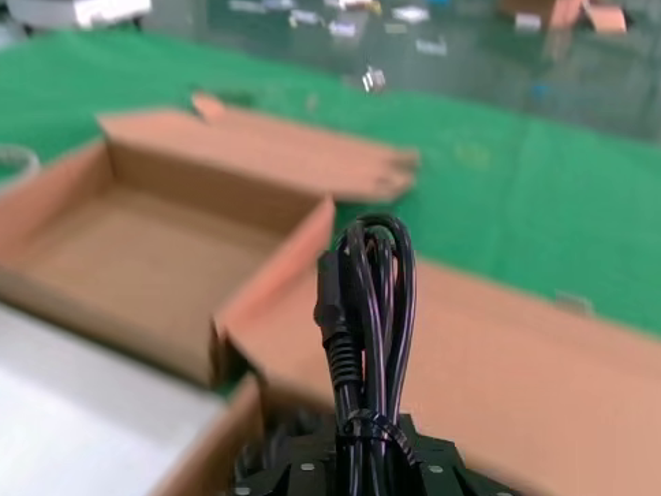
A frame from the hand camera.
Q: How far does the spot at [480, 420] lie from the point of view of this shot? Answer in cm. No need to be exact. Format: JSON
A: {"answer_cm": 33}
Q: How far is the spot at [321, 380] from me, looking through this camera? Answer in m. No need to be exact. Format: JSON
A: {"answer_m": 0.31}
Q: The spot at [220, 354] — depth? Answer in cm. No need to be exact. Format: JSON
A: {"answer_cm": 34}
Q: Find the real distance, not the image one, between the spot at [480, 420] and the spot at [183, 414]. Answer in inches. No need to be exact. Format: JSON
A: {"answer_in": 7}
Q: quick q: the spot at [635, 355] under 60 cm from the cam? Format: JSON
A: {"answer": true}
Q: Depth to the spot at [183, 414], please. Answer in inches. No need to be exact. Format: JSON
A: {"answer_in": 13}
